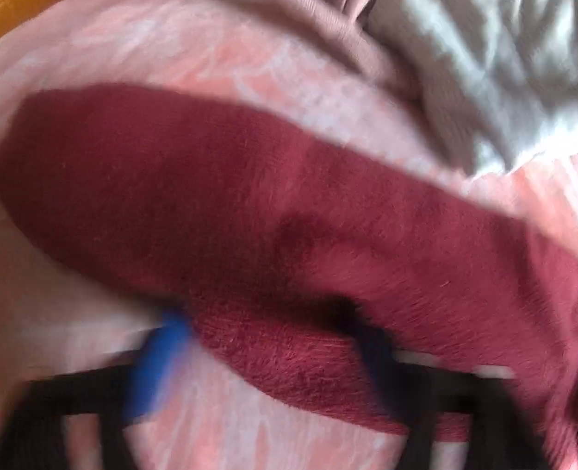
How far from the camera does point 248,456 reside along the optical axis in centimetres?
9.4

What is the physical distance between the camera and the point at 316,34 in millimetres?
187

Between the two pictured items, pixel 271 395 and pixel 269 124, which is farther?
pixel 269 124

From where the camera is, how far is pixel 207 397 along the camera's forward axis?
0.10 metres

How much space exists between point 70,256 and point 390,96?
0.22m

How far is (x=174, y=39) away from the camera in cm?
16.5

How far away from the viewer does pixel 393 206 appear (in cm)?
14.7

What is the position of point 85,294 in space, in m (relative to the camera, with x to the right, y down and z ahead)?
(-0.089, 0.027, 0.100)

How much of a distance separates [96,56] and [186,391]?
0.769ft

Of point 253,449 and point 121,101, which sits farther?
point 121,101

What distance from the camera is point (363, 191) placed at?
0.15m

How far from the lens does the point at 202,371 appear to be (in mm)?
104

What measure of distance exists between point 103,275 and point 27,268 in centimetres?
4.9

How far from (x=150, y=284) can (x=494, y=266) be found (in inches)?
7.67

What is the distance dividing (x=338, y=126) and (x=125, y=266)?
13.9 centimetres

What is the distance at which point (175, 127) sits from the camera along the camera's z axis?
0.14m

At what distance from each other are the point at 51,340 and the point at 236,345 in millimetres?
88

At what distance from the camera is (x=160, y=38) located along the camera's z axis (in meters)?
0.16

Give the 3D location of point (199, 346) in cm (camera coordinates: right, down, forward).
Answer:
(-3.6, 4.6, 10.6)

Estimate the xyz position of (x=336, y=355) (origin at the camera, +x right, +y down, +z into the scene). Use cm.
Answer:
(2.0, 5.0, 11.0)

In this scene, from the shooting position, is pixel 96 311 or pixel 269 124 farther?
pixel 269 124
